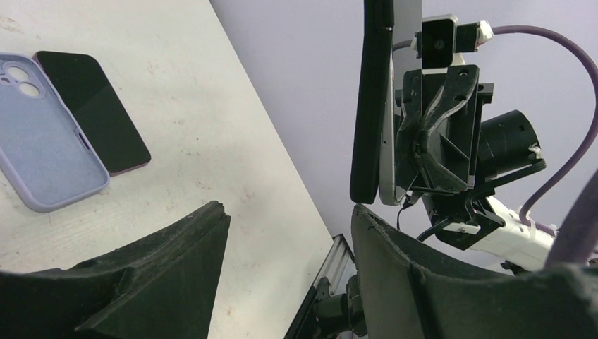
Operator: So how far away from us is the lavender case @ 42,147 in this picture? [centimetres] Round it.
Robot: 29 cm
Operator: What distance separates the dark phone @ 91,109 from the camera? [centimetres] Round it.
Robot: 34 cm
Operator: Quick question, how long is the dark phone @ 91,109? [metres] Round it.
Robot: 0.15 m
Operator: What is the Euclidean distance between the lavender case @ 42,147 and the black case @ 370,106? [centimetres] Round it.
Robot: 31 cm
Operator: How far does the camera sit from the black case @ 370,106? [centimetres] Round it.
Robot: 13 cm
